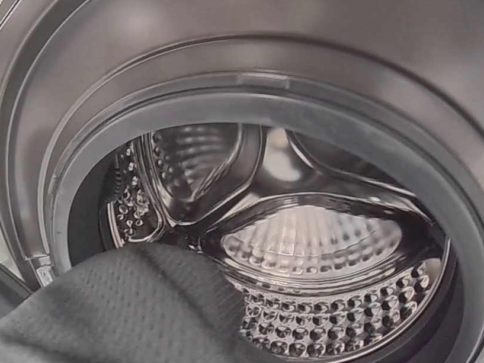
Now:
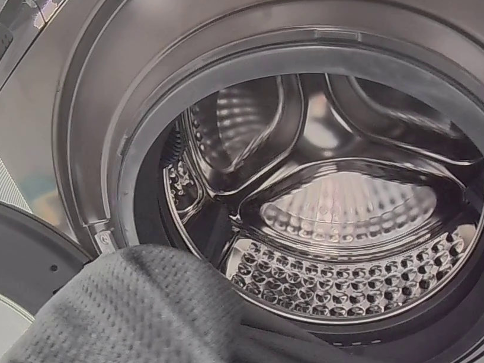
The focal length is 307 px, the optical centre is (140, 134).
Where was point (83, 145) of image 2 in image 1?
[20, 180]
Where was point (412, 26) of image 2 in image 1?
[353, 71]
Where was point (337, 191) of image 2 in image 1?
[301, 223]
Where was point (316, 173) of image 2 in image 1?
[277, 206]
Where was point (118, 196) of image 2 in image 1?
[53, 233]
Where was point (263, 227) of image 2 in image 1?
[224, 258]
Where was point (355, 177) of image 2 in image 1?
[318, 211]
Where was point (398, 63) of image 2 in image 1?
[335, 114]
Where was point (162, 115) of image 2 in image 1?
[87, 156]
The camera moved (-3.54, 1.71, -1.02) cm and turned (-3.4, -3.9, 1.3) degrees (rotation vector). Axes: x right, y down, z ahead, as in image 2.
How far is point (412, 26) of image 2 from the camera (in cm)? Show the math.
Same point in image 1: (353, 71)
Lens distortion: too large to triangulate
Estimated depth ≈ 11.2 cm
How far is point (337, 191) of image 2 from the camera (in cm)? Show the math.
Same point in image 1: (301, 223)
Lens distortion: too large to triangulate
Estimated depth ≈ 43.2 cm
